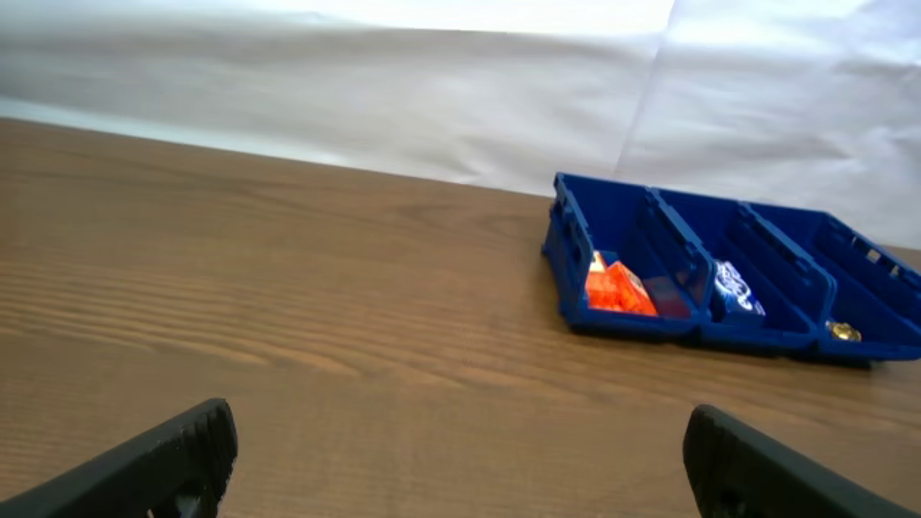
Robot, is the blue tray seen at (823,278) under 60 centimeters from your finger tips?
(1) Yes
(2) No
1
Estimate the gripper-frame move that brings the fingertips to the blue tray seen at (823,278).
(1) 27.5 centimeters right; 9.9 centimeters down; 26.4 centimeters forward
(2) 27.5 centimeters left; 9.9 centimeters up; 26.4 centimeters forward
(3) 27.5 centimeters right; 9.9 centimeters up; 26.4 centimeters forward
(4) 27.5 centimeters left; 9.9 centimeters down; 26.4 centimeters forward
1
